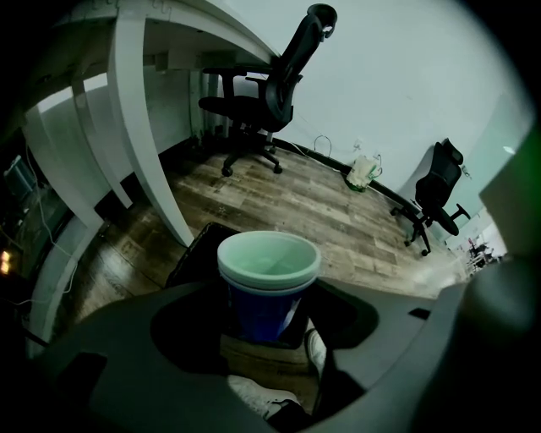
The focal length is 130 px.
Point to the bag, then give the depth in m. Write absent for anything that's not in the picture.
(363, 172), 1.000 m
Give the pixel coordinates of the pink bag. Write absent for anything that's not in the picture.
absent
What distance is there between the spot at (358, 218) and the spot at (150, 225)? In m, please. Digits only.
1.346
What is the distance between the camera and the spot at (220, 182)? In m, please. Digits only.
0.793
